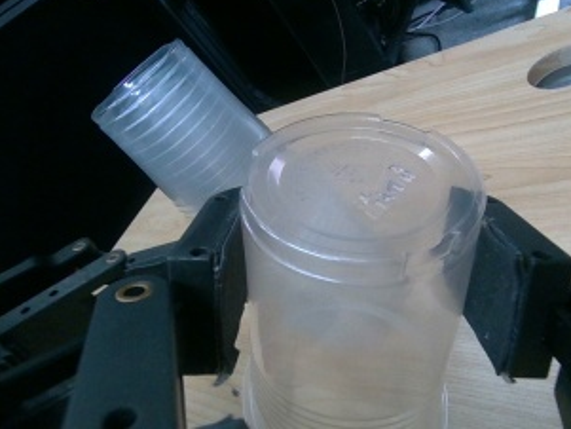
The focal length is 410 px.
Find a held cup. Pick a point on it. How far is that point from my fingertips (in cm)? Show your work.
Where the fingertips would meet: pixel (341, 232), depth ≈ 11.2 cm
Held cup: pixel (177, 130), depth ≈ 16.2 cm
Forward = object depth − fingertip depth = 16.2 − 11.2 = 5.0 cm
Right of the fingertips ≈ -6.0 cm
Down from the fingertips ≈ -3.7 cm
Straight-line distance = √(forward² + right² + down²) = √(5.0² + (-6.0)² + (-3.7)²) = 8.6 cm
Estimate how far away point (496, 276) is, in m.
0.08
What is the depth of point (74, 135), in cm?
118.1
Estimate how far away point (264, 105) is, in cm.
164.4
